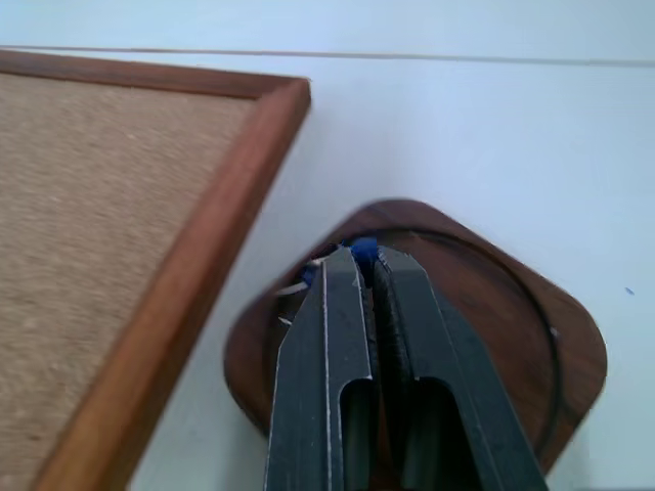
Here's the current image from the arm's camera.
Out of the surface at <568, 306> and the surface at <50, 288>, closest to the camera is the surface at <568, 306>.
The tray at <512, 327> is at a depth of eleven centimetres.
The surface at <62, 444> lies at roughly eleven centimetres from the camera.
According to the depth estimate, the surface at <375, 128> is eighteen centimetres from the camera.
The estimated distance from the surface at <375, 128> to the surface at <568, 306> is eleven centimetres.
